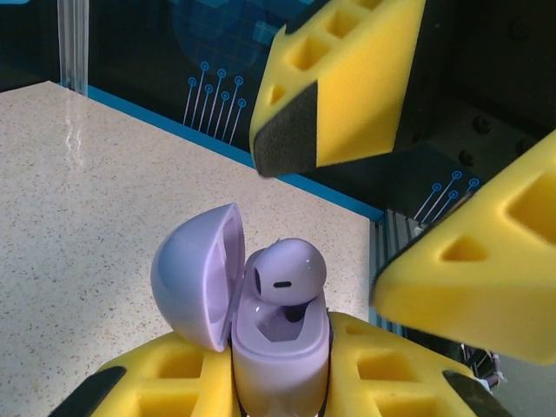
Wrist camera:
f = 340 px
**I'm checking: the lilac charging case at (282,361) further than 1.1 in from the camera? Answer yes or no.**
Yes.

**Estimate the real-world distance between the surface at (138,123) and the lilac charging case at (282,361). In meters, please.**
approx 0.690 m

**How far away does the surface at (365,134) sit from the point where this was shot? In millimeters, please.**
I'd say 109 mm.

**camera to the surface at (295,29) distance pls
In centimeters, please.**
Maybe 9.5 cm.

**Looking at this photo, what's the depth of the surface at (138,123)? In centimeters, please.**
66.3 cm.

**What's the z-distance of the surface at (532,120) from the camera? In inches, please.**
The surface at (532,120) sits about 4.0 in away.

